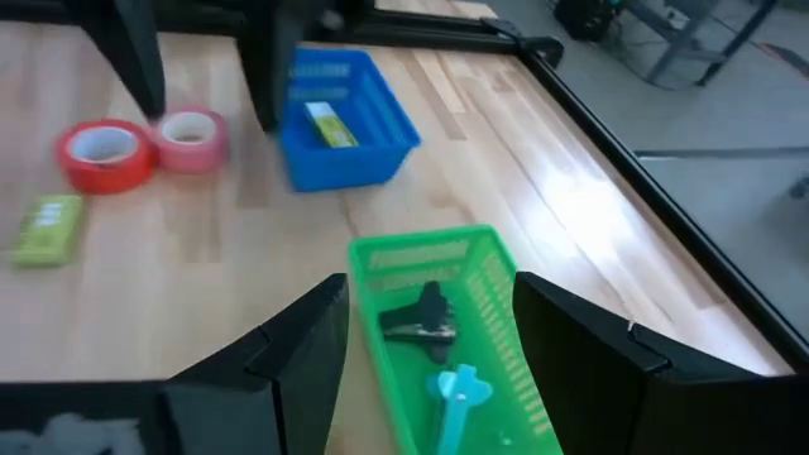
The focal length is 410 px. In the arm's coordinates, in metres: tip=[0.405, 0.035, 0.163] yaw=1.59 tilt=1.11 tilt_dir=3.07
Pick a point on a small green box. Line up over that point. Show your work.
Small green box: pixel (329, 124)
Where the gripper would land: below the picture
Gap right in the picture ≈ -0.057 m
Gap up in the picture ≈ 0.287 m
Picture right, in the arm's axes = (cos(yaw), sin(yaw)) = (cos(1.59), sin(1.59)) = (-0.019, 1.000)
Picture up, in the arm's axes = (-sin(yaw), cos(yaw)) = (-1.000, -0.019)
Move = gap right * picture right + gap up * picture up = -0.057 * (-0.019, 1.000) + 0.287 * (-1.000, -0.019) = (-0.286, -0.062) m
Goal = tip + move = (0.405, 0.035) + (-0.286, -0.062) = (0.119, -0.027) m
Length of the move = sqrt((-0.286)^2 + (-0.062)^2) = 0.293 m
Lined up already (within 0.02 m)? 0.293 >= 0.02, so no
